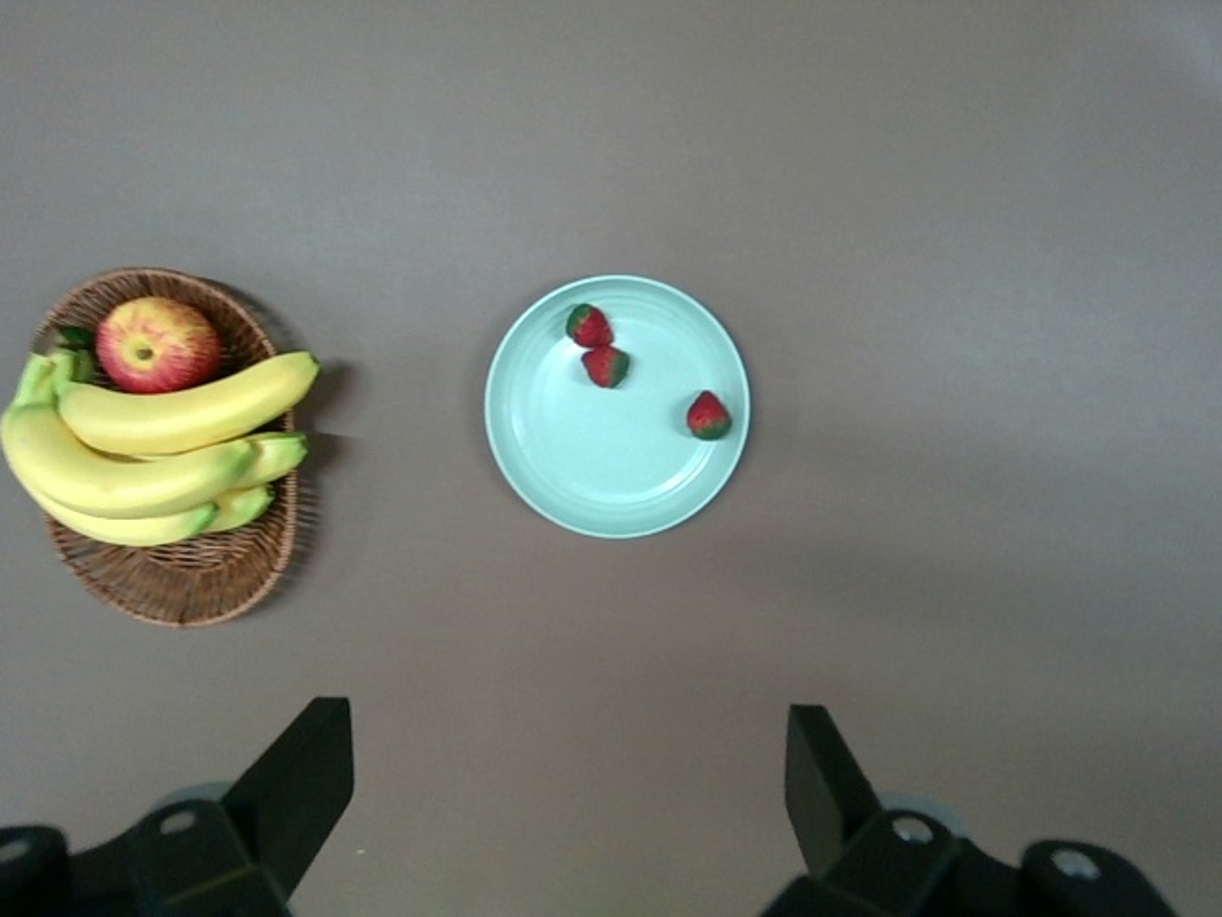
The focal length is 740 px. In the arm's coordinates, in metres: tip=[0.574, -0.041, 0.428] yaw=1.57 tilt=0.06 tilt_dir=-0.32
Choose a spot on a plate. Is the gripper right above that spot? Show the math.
Plate: pixel (611, 469)
Going straight down, the gripper lands at: (613, 470)
Error right in the image ≈ -0.001 m
Error up in the image ≈ 0.001 m
Image right, in the arm's axes = (cos(yaw), sin(yaw)) = (cos(1.57), sin(1.57)) = (0.001, 1.000)
Image up, in the arm's axes = (-sin(yaw), cos(yaw)) = (-1.000, 0.001)
Move = error right · image right + error up · image up = -0.001 · (0.001, 1.000) + 0.001 · (-1.000, 0.001) = (-0.001, -0.001) m
New position = tip + move = (0.574, -0.041) + (-0.001, -0.001) = (0.573, -0.042) m
Length of the move = √((-0.001)² + (-0.001)²) = 0.001 m
Lined up (within 0.02 m)? 0.001 < 0.02, so yes
